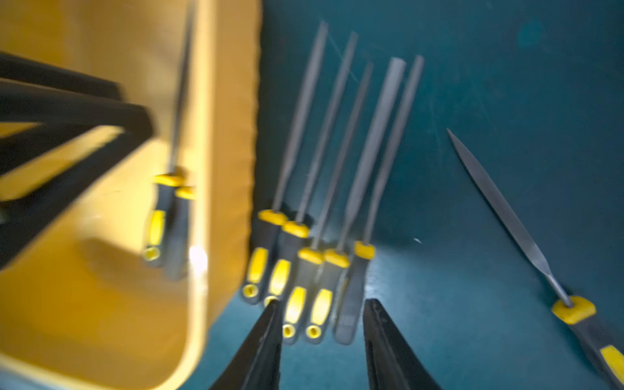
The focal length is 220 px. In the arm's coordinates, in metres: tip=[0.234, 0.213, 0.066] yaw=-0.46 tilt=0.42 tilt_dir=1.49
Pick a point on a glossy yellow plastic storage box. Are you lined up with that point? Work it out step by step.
Glossy yellow plastic storage box: at (100, 325)
Where the gripper would land: (324, 274)
Gap right in the image ≈ -0.133 m
Gap up in the image ≈ -0.028 m
Image right, in the arm's axes = (cos(yaw), sin(yaw)) = (cos(-0.46), sin(-0.46)) = (0.896, -0.444)
Image up, in the arm's axes = (-sin(yaw), cos(yaw)) = (0.444, 0.896)
Move = gap right × image right + gap up × image up = -0.133 × (0.896, -0.444) + (-0.028) × (0.444, 0.896) = (-0.132, 0.034) m
Target = tip + move = (0.234, 0.213) + (-0.132, 0.034) = (0.102, 0.247) m
Length of the move = √((-0.132)² + 0.034²) = 0.136 m
Lined up (within 0.02 m)? 0.136 ≥ 0.02, so no
